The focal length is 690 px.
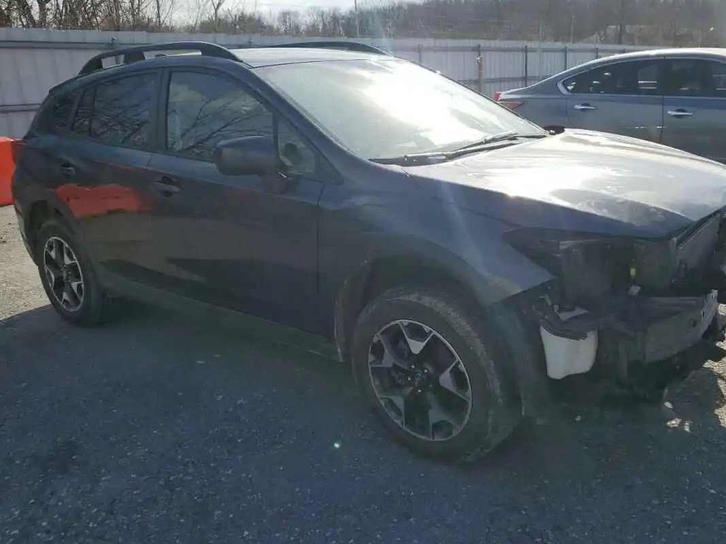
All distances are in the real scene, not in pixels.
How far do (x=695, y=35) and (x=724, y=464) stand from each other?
56749 mm

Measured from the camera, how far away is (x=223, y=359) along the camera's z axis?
13.9ft

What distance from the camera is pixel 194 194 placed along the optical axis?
3702 mm

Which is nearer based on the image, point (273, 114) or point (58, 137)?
point (273, 114)

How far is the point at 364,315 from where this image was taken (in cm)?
309

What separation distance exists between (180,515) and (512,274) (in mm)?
1628

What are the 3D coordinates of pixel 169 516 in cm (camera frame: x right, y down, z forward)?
(-77, 98, 279)

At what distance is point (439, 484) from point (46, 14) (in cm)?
1921

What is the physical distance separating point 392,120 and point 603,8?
59633 millimetres

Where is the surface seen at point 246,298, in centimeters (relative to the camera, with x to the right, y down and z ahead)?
(-60, 14, 361)

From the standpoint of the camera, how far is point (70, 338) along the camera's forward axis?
4.72m

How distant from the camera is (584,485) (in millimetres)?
2814

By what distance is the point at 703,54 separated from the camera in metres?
7.33

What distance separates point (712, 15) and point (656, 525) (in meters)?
64.1

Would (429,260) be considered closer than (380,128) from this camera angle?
Yes

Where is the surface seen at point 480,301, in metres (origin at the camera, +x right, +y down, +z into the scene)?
(0.46, 0.12, 2.71)

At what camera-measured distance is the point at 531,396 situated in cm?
271

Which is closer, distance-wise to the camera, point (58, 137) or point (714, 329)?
point (714, 329)

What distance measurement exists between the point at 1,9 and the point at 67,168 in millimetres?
15734

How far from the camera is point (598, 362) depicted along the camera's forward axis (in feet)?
8.78

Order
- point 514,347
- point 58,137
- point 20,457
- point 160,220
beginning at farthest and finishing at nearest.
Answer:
point 58,137 > point 160,220 > point 20,457 > point 514,347

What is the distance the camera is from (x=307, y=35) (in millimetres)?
19901

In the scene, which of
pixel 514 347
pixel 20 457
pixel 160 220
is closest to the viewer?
pixel 514 347
